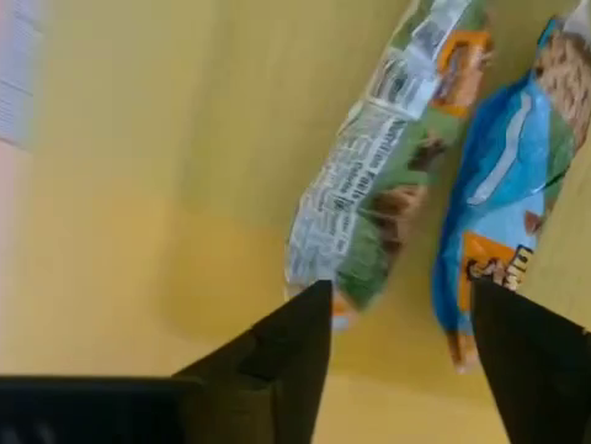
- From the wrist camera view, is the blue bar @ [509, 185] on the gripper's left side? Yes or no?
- No
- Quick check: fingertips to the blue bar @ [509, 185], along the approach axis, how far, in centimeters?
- Still 2.8 cm.
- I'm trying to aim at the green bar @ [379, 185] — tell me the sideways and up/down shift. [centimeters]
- Translate 0.2 cm left and 2.6 cm up.
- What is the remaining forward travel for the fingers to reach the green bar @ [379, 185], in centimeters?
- 2.2 cm or so.
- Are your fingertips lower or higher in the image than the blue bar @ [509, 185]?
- In the image, the fingertips appear lower than the blue bar @ [509, 185].
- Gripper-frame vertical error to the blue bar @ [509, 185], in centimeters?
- Just 2.4 cm up.
